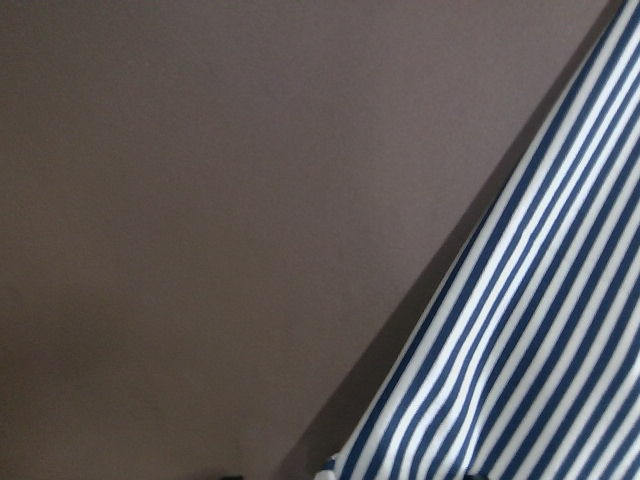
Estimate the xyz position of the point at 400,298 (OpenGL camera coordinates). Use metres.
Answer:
(0.026, -0.018, -0.154)

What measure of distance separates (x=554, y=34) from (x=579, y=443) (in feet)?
0.446

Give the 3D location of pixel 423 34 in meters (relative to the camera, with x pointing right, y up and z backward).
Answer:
(0.035, 0.070, -0.157)

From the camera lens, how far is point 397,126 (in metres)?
0.156

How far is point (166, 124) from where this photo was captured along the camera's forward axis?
0.157 m

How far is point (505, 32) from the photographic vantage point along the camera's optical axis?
0.514ft

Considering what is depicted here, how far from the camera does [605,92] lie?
154 millimetres

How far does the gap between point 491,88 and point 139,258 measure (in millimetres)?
131

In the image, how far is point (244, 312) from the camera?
0.505 feet

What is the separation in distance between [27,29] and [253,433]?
0.514 feet

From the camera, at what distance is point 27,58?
158mm

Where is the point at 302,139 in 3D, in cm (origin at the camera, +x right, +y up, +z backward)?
(-0.6, 3.5, -15.6)

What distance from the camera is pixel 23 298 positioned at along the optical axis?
0.507 ft

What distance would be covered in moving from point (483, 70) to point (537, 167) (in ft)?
0.122

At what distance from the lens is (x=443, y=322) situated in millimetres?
152

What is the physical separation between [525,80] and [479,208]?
46 millimetres

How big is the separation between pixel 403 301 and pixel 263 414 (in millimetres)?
59

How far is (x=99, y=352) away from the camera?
0.154 metres
